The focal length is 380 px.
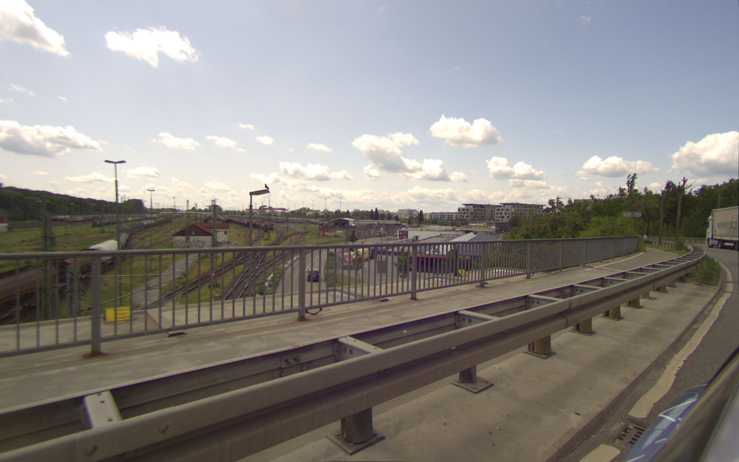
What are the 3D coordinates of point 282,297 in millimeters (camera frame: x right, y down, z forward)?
(-9433, 7919, 44088)

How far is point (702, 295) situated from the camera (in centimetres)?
837

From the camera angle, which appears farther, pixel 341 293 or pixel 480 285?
pixel 341 293

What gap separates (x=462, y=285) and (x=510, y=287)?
107 cm

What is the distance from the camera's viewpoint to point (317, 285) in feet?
173

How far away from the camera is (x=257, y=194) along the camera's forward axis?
51.3 feet

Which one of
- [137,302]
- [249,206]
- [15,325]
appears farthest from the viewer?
[137,302]

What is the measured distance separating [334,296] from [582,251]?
3567cm

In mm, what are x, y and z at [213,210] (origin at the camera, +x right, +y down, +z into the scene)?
(-19806, -2022, 49986)

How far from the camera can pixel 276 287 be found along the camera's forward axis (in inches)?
1985

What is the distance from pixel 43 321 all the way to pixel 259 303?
53.8 feet

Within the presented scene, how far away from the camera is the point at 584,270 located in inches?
472

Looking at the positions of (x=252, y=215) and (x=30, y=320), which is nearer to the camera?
(x=252, y=215)

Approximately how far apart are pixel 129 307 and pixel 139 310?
1485 mm

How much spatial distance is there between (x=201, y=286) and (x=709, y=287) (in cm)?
5232

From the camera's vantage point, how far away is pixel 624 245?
18.2 meters

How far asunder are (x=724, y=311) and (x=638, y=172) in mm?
62545

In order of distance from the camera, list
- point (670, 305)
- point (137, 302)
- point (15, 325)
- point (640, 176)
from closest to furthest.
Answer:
point (670, 305)
point (15, 325)
point (137, 302)
point (640, 176)

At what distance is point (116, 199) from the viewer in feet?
77.2

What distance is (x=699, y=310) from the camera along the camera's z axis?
6906mm

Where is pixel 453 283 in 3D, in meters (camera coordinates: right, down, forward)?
(1.77, 1.09, 7.63)

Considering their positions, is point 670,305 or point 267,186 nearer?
point 670,305

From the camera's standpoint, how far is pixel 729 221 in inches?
1519
